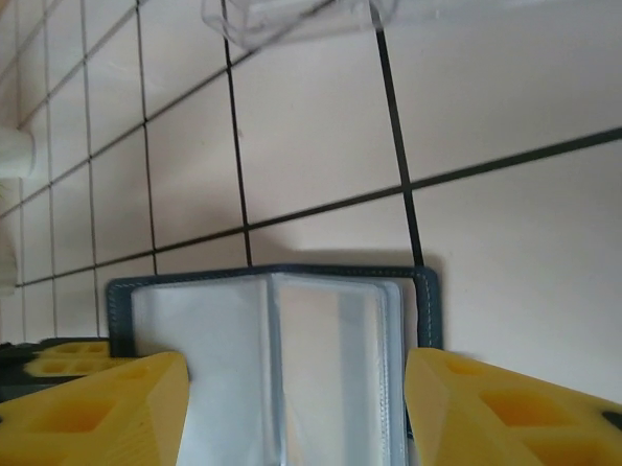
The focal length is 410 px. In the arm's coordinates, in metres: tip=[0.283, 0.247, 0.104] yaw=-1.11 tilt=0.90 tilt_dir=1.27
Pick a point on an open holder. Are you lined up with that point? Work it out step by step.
Open holder: at (267, 351)
Going straight down, the gripper lands at: (453, 325)
Offset right in the picture ≈ -0.075 m
Offset up in the picture ≈ -0.014 m
Picture right, in the arm's axes = (cos(yaw), sin(yaw)) = (cos(-1.11), sin(-1.11)) = (0.445, -0.896)
Picture up, in the arm's axes = (-sin(yaw), cos(yaw)) = (0.896, 0.445)
Move = offset right * picture right + offset up * picture up = -0.075 * (0.445, -0.896) + (-0.014) * (0.896, 0.445) = (-0.046, 0.061) m
Target = tip + move = (0.283, 0.247) + (-0.046, 0.061) = (0.237, 0.308) m
Distance to move = sqrt((-0.046)^2 + 0.061^2) = 0.076 m
Lined up (within 0.02 m)? 0.076 >= 0.02, so no
